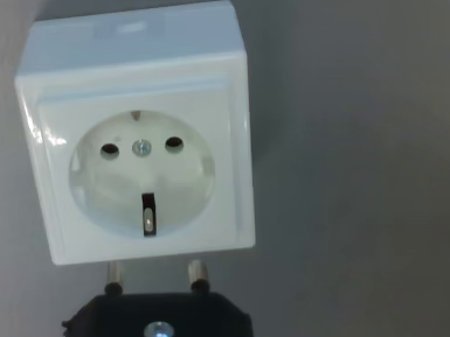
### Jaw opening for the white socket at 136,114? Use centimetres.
The white socket at 136,114: about 5.8 centimetres.

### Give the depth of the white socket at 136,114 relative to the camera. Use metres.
It's 0.185 metres away.

